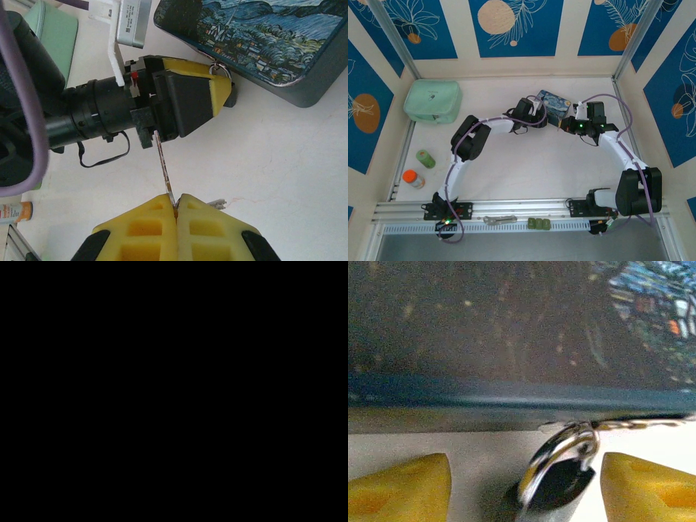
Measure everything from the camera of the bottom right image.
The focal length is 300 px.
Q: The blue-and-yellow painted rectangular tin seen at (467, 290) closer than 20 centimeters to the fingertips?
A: Yes.
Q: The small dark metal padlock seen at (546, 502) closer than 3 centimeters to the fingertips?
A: Yes.
